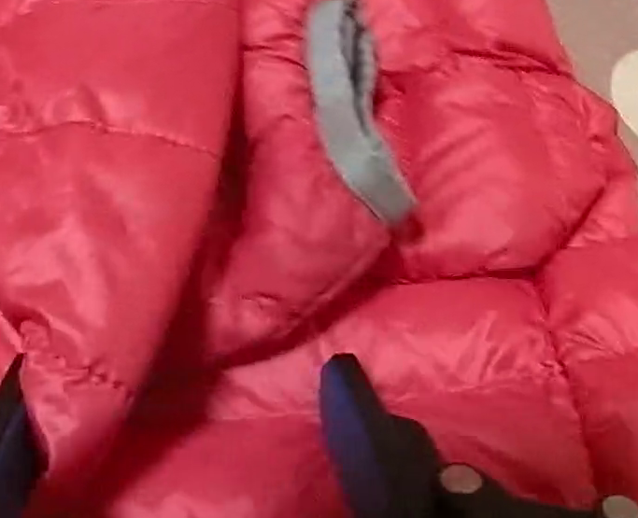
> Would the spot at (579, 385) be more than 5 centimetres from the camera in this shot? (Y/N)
Y
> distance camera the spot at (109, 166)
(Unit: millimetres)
108 millimetres
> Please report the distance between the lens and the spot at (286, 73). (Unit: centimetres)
13.1 centimetres
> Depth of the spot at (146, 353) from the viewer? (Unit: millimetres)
99 millimetres
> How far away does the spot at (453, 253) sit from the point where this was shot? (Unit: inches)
5.0 inches
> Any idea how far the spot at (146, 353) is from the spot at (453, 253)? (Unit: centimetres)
7.0 centimetres
